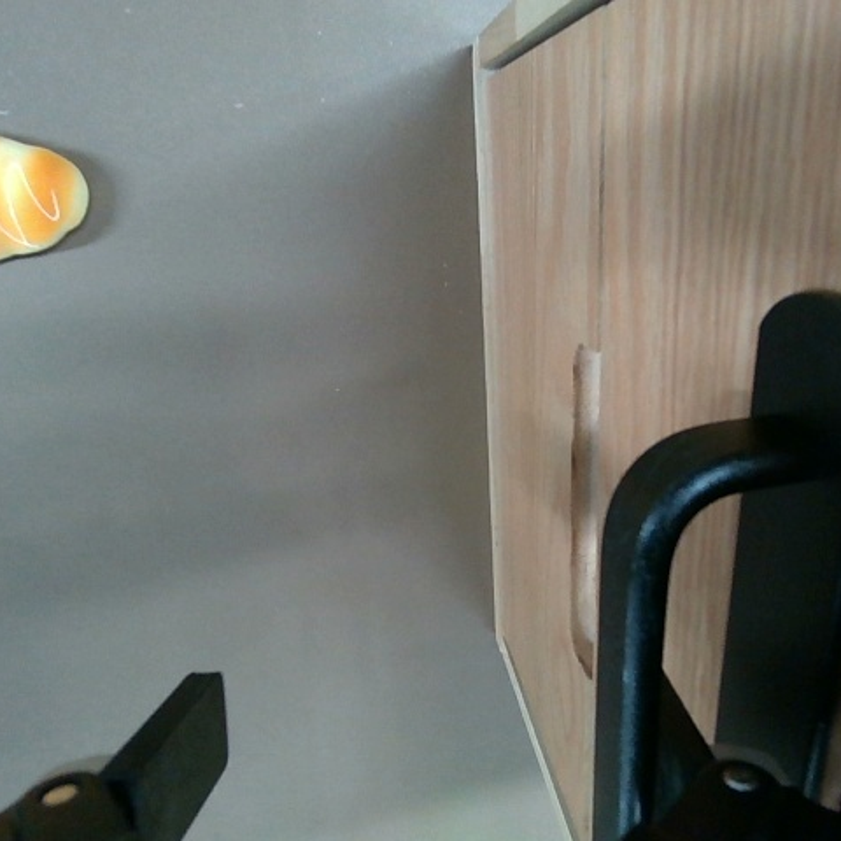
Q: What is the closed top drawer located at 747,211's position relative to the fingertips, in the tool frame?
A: 6.2 cm to the right / 9.8 cm up / 2.5 cm back
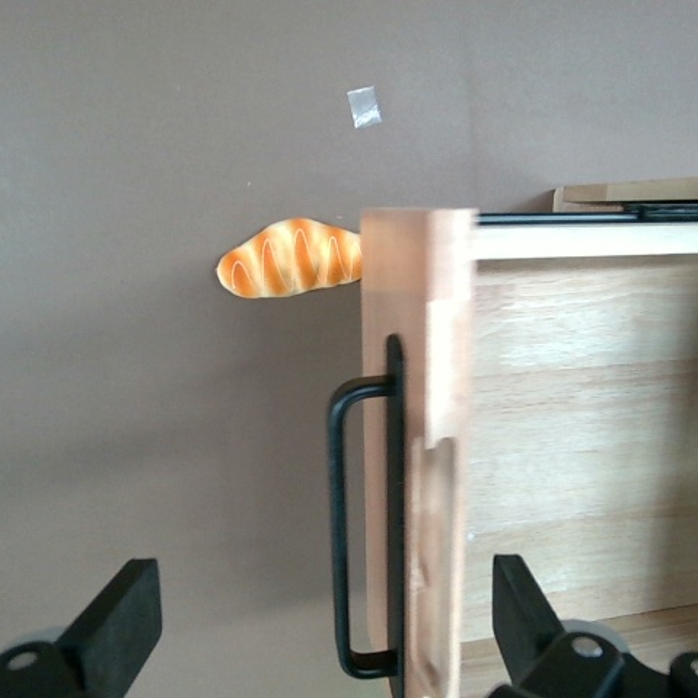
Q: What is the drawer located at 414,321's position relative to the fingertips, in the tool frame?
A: 3.3 cm to the right / 5.5 cm up / 7.9 cm forward
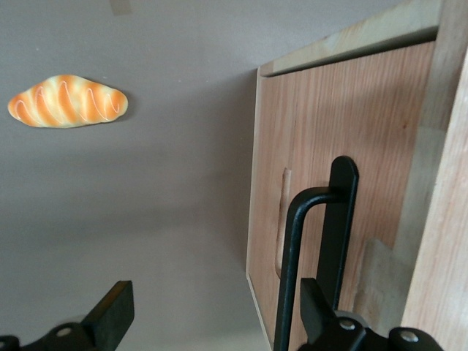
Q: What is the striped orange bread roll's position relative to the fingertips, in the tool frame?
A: 19.1 cm to the left / 11.6 cm up / 20.2 cm forward
